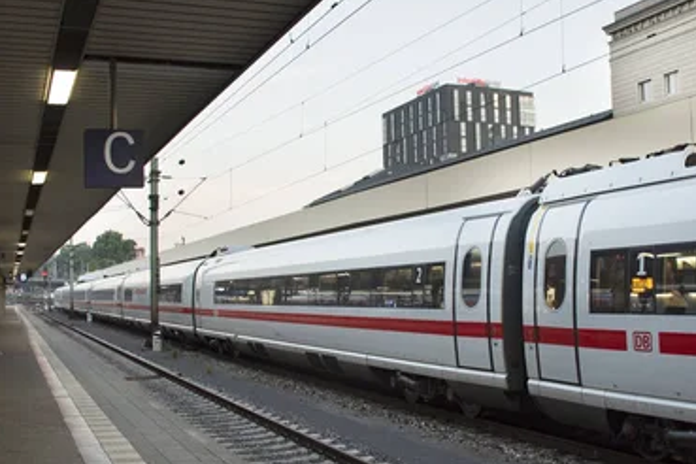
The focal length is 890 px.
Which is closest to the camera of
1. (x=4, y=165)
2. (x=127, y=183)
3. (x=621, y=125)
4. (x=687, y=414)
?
(x=687, y=414)

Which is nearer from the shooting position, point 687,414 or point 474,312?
point 687,414

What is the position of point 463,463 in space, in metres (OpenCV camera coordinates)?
(1.23, 2.47, 9.50)

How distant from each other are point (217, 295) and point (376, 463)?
16545mm

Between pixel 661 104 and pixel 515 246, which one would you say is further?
pixel 661 104

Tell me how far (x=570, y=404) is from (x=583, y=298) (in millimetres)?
1228

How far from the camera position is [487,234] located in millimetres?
11283

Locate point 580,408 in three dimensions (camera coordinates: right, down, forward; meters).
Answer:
(2.47, 1.88, 9.38)

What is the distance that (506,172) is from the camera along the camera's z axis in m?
17.8

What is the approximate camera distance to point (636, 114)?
44.7 ft

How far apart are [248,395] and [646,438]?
8.87 meters

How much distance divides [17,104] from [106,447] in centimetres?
486

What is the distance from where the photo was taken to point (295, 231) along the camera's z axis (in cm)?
3087

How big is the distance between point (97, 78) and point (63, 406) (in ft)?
17.3

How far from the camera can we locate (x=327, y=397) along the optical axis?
15.7 meters

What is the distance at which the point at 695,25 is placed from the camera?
2453 centimetres

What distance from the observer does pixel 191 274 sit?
96.4ft

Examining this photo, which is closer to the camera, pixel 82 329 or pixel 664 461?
pixel 664 461

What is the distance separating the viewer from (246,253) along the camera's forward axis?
2417cm

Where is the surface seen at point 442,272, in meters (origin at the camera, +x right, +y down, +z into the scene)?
(1.31, 0.56, 12.32)

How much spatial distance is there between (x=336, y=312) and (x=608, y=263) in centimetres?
798

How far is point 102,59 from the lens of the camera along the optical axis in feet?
34.9

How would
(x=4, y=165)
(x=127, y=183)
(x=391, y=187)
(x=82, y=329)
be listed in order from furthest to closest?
(x=82, y=329) → (x=391, y=187) → (x=4, y=165) → (x=127, y=183)
